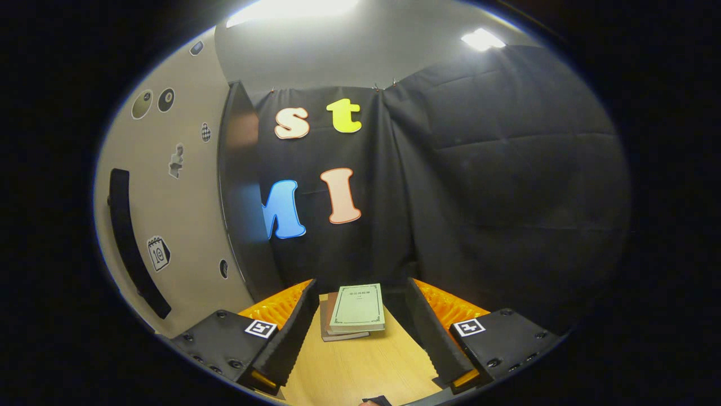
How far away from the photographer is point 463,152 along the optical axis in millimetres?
612

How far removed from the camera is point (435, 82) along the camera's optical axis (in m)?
0.64

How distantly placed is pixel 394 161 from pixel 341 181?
0.966 ft

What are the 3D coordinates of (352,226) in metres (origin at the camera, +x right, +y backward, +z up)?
(-0.043, -0.879, -0.109)

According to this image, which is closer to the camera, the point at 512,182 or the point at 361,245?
the point at 512,182

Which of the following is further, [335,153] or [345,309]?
[335,153]

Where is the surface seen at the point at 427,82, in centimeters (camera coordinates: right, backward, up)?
(34.1, -67.6, 73.9)

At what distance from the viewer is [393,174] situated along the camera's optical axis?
0.87m

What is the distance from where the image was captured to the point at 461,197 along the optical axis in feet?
2.19

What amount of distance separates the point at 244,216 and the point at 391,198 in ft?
2.17

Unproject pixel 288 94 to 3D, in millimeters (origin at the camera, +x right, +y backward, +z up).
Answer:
(-437, -807, 760)

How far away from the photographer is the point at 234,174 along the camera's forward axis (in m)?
0.36

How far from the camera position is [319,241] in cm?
84.3

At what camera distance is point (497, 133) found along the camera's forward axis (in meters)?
0.47

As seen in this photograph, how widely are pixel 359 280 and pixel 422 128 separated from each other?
93.3cm

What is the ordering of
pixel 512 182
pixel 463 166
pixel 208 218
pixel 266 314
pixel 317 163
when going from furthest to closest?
pixel 317 163
pixel 463 166
pixel 512 182
pixel 208 218
pixel 266 314

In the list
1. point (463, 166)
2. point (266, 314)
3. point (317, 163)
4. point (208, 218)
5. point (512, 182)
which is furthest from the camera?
point (317, 163)

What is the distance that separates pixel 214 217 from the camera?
10.08 inches

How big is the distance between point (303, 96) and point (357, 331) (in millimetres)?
1275

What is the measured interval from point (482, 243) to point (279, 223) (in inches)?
35.47

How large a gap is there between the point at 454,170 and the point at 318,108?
2.646ft

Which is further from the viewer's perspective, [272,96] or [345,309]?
[272,96]

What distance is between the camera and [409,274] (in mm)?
899
